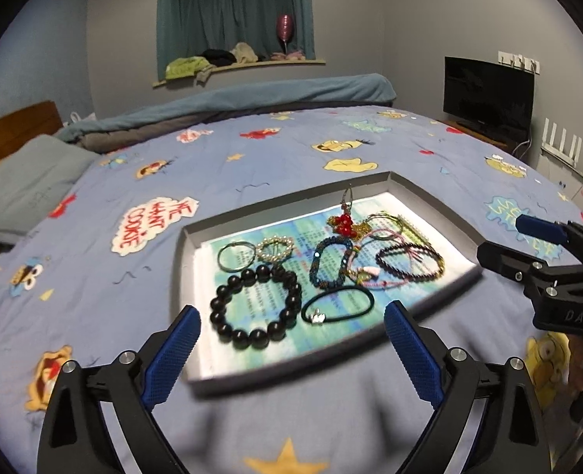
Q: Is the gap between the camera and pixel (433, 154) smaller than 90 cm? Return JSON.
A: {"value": true}
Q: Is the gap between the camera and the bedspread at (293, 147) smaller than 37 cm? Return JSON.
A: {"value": false}
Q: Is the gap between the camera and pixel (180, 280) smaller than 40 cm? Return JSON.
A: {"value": true}
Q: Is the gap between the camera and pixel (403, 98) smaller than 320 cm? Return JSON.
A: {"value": true}
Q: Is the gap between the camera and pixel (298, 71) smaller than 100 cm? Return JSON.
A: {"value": false}
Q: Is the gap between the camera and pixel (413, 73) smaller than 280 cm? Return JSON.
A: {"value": true}
